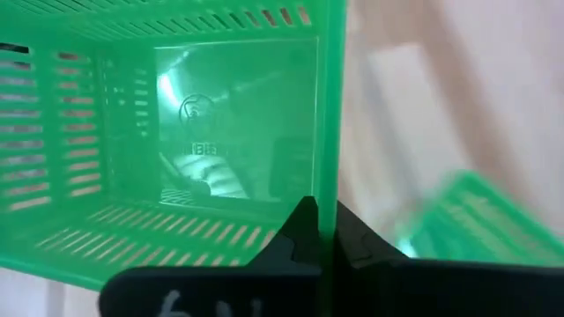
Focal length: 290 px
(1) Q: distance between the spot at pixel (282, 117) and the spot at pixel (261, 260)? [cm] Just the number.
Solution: 14
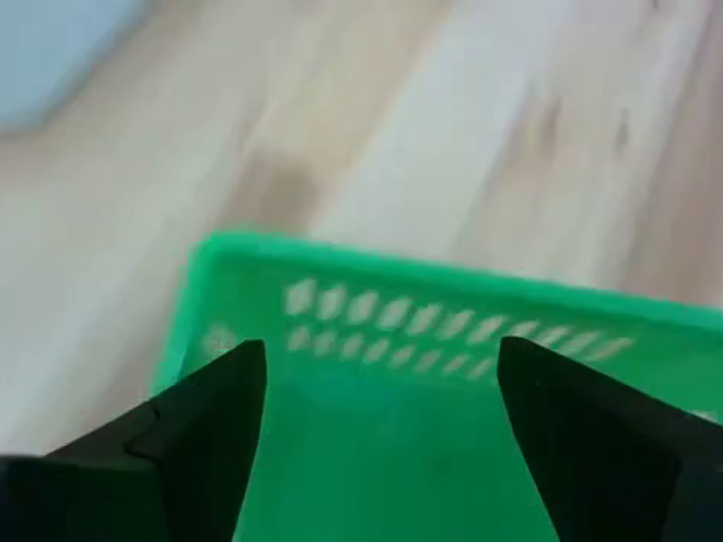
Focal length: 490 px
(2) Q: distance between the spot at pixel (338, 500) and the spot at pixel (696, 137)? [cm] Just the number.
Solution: 17
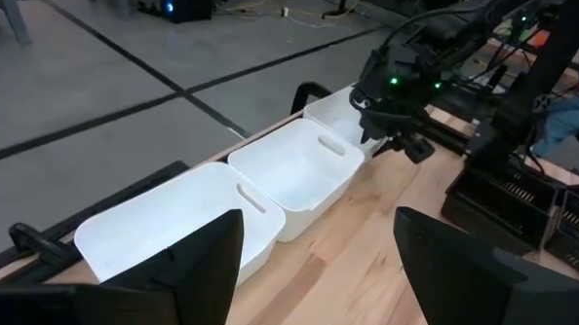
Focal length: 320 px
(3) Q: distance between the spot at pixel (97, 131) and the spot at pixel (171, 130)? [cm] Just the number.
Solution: 40
